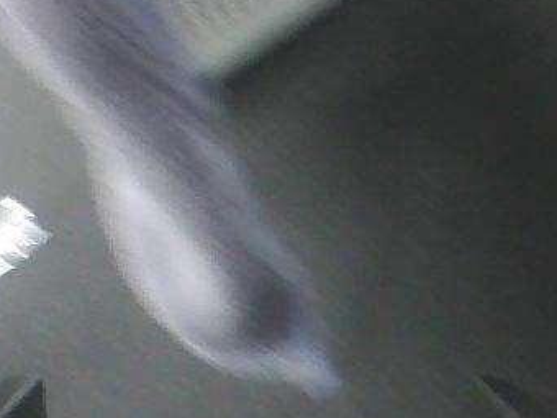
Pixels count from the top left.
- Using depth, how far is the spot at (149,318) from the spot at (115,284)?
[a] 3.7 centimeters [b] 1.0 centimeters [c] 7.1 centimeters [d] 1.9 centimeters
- a
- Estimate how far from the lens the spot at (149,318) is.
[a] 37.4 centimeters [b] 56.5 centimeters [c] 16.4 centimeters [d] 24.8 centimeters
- a
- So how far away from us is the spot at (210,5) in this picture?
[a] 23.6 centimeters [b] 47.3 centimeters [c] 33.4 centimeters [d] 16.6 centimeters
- b
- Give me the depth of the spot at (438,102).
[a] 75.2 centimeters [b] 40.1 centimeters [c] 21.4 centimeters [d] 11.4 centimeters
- b
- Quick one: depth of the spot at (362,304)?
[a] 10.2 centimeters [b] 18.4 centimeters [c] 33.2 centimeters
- c
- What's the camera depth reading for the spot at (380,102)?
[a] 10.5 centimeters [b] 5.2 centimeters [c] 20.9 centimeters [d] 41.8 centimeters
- d
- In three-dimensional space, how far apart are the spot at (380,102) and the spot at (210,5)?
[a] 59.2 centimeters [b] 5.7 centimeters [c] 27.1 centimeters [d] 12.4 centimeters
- d
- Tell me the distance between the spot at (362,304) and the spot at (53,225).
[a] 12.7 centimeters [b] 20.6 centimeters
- b
